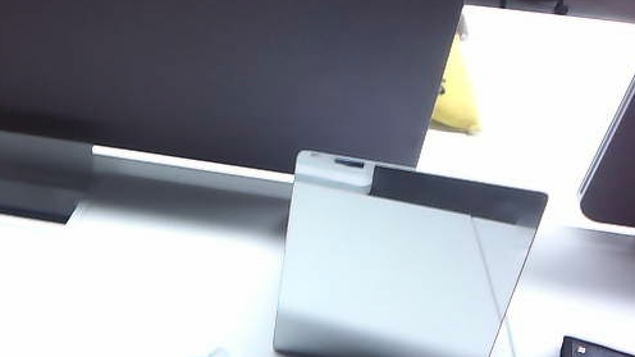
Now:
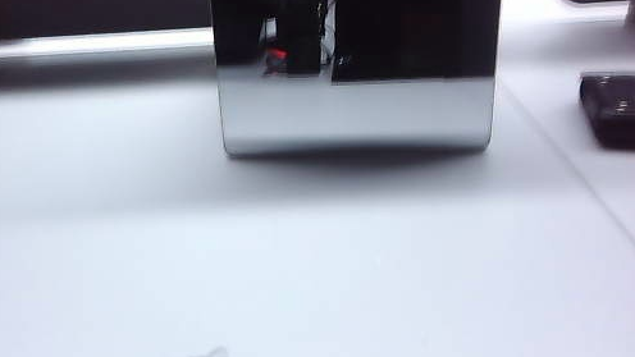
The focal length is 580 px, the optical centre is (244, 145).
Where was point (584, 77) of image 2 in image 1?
[566, 337]
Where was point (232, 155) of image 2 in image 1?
[278, 349]
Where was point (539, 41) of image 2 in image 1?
[554, 257]
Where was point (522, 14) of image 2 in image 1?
[551, 211]
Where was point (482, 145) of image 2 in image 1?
out of view
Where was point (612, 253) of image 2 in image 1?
out of view
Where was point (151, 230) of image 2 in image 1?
out of view
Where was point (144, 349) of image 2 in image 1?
out of view
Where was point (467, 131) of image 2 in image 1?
out of view
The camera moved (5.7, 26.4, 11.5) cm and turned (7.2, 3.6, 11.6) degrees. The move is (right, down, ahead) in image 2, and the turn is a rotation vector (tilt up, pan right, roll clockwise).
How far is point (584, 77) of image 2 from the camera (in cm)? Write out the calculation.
Same point in image 1: (566, 337)
Lens distortion: small
Corrected for the turn = (566, 337) rotated by (-7.2, -3.6, -11.6) degrees = (572, 346)
Disparity in y = 346 - 77 = 269 px
Pixels from centre = 346 - 145 = 201 px
Depth = (focal length × move down - pixels from centre × move ahead) / disparity = (580 × 26.4 - 201 × 11.5) / 269 = (15312 - 2311.5) / 269 = 13000.5 / 269 = 48.3 cm
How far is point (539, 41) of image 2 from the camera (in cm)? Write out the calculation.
Same point in image 1: (554, 257)
Lens distortion: small
Corrected for the turn = (554, 257) rotated by (-7.2, -3.6, -11.6) degrees = (539, 268)
Disparity in y = 268 - 41 = 227 px
Pixels from centre = 268 - 145 = 123 px
Depth = (focal length × move down - pixels from centre × move ahead) / disparity = (580 × 26.4 - 123 × 11.5) / 227 = (15312 - 1414.5) / 227 = 13897.5 / 227 = 61.2 cm
